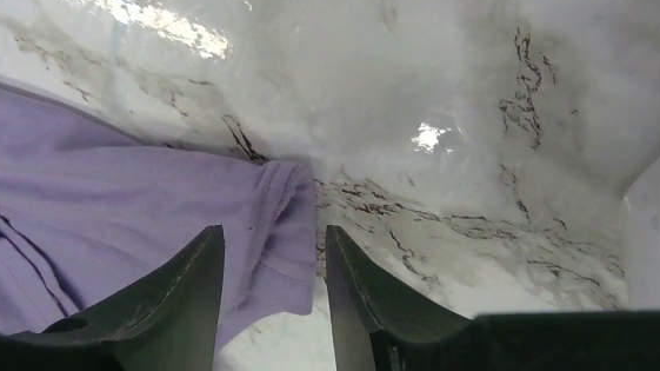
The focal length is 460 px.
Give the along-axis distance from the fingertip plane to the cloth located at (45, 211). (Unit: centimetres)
4 centimetres.
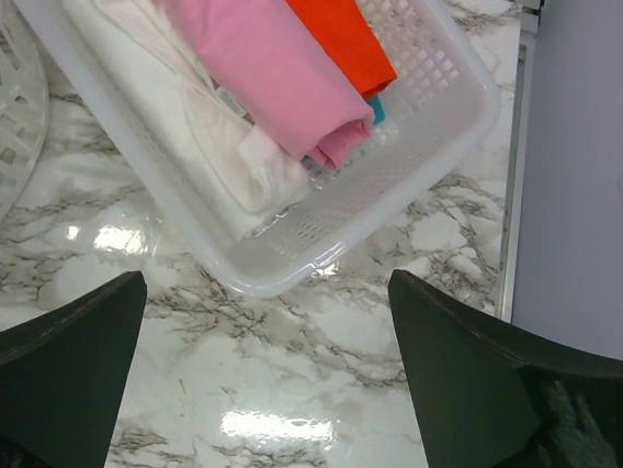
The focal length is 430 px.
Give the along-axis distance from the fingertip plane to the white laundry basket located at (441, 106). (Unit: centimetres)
23 centimetres.
